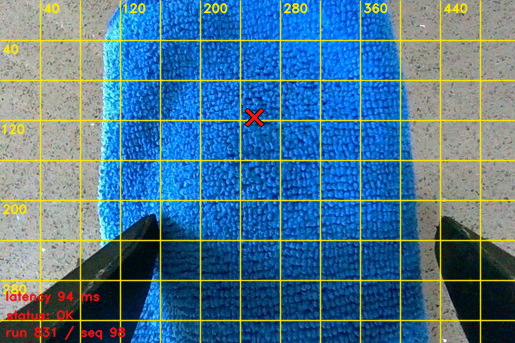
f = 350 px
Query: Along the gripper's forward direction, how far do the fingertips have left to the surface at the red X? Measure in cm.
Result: 1.0 centimetres.
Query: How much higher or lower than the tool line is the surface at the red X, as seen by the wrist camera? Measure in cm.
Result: Up by 3.1 centimetres.
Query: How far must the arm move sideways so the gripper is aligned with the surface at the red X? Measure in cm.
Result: Left by 1.1 centimetres.
